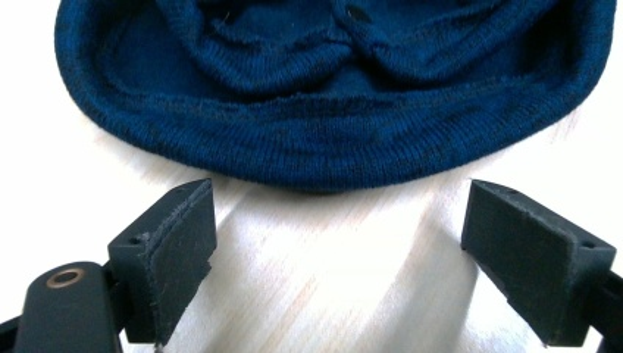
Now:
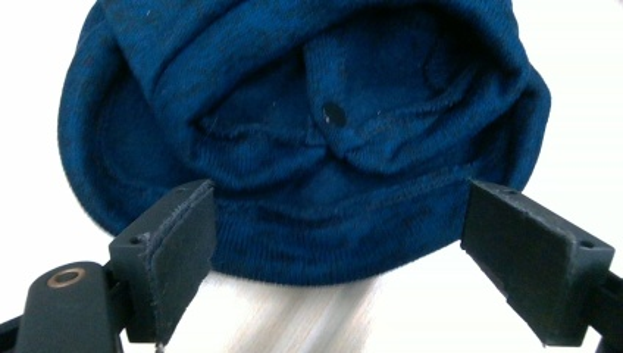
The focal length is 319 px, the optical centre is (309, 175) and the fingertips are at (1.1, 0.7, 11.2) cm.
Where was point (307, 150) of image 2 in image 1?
[329, 45]
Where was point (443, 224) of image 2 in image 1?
[497, 118]
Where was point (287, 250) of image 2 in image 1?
[305, 147]
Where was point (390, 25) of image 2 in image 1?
out of view
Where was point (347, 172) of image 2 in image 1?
[375, 78]
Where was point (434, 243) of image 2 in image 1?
[490, 137]
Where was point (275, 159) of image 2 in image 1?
[292, 57]
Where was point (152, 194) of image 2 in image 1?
[153, 101]
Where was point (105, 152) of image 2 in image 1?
[107, 65]
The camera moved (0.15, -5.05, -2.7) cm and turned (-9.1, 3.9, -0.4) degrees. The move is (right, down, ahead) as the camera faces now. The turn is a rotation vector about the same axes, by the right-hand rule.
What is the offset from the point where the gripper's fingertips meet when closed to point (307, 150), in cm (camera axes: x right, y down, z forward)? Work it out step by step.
In image 1: (329, 45)
Lens distortion: small
With the camera's turn undone = (329, 45) rotated by (9.1, -3.9, 0.4) degrees = (309, -18)
Shift in y = -18 - 150 = -168 px
Pixels from centre = -18 - 175 = -193 px
Depth = (focal length * move down - pixels from centre * move ahead) / shift = (319 * (-5.05) - (-193) * (-2.7)) / (-168) = (-1610.95 - 521.1) / (-168) = -2132.05 / (-168) = 12.7 cm
Right of the camera = (x - centre x) * depth / focal length = (307 - 309) * 12.7 / 319 = -0.1 cm
Down from the camera = (y - centre y) * depth / focal length = (150 - 175) * 12.7 / 319 = -1.0 cm
Offset = (right, down, depth) - fingertips = (-0.1, -1.0, 12.7) - (1.1, 0.7, 11.2) = (-1.2, -1.7, 1.5) cm
Between the fingers? no
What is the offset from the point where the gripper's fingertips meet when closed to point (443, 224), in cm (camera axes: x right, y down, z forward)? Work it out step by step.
In image 1: (497, 118)
Lens distortion: small
With the camera's turn undone = (497, 118) rotated by (9.1, -3.9, 0.4) degrees = (476, 68)
Shift in y = 68 - 224 = -156 px
Pixels from centre = 68 - 175 = -107 px
Depth = (focal length * move down - pixels from centre * move ahead) / shift = (319 * (-5.05) - (-107) * (-2.7)) / (-156) = (-1610.95 - 288.9) / (-156) = -1899.85 / (-156) = 12.2 cm
Right of the camera = (x - centre x) * depth / focal length = (443 - 309) * 12.2 / 319 = 5.1 cm
Down from the camera = (y - centre y) * depth / focal length = (224 - 175) * 12.2 / 319 = 1.9 cm
Offset = (right, down, depth) - fingertips = (5.1, 1.9, 12.2) - (1.1, 0.7, 11.2) = (4.0, 1.2, 1.0) cm
Between the fingers? maybe
